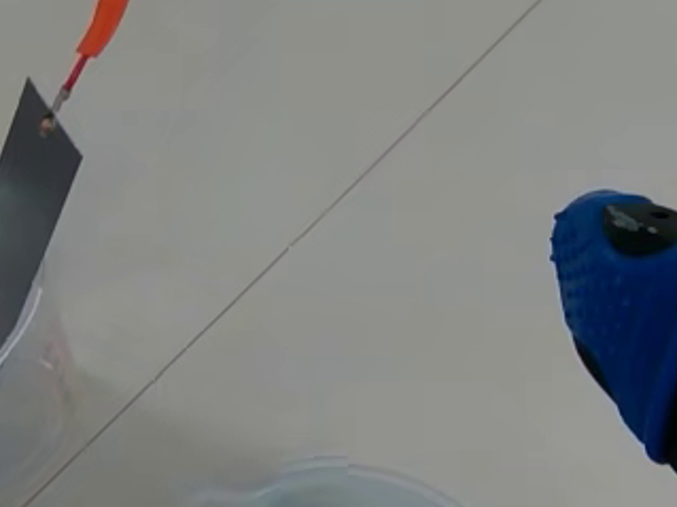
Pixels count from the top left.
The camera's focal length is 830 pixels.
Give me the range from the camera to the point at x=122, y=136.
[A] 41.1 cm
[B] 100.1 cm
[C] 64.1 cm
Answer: [A]
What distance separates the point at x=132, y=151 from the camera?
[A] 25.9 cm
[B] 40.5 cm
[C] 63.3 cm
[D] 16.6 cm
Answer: [B]
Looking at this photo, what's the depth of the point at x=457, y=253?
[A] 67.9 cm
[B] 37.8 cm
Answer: [B]
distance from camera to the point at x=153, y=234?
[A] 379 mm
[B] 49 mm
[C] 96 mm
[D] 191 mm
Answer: [A]
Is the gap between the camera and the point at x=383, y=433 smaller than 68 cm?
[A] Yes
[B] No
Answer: [A]
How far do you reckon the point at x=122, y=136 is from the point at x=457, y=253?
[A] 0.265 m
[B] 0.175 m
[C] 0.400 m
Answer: [B]
